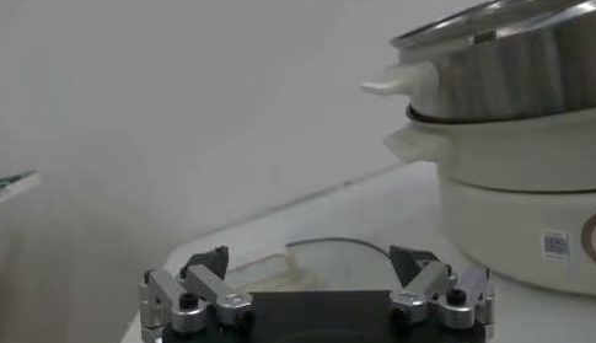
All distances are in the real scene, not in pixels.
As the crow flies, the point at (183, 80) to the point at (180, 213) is 23.4 cm.
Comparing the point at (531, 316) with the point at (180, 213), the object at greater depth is the point at (180, 213).
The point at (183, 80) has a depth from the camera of 66.1 cm.
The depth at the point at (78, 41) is 63.9 cm.
